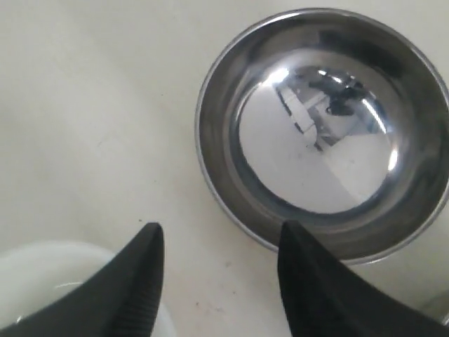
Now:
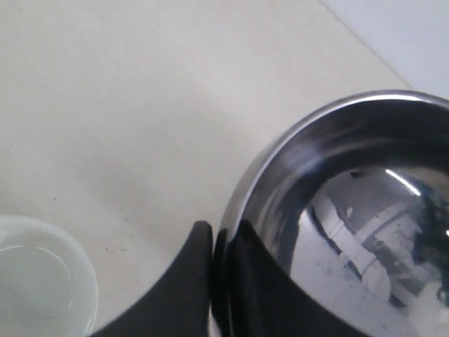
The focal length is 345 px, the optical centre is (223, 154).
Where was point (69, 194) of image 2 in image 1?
[162, 216]
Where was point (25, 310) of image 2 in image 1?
out of view
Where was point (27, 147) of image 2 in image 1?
[121, 148]
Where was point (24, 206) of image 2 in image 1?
[107, 224]
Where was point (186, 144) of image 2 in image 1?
[326, 165]
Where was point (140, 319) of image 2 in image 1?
on the gripper
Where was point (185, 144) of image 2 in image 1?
[324, 164]
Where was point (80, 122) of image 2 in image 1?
[186, 122]
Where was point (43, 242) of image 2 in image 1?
hidden
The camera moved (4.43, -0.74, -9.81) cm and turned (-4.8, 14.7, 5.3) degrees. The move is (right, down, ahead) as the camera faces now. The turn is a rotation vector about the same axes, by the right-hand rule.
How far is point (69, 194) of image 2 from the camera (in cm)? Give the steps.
Same point in image 1: (162, 216)
Lens distortion: small
Corrected for the turn = (162, 216) rotated by (4.8, -14.7, -5.3) degrees = (71, 200)
Disparity in y = 200 − 194 = 6 px, too small to triangulate
Depth ≈ 31.3 cm
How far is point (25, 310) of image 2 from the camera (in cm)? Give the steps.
Same point in image 1: out of view, so can't triangulate
Depth ≈ 29.0 cm
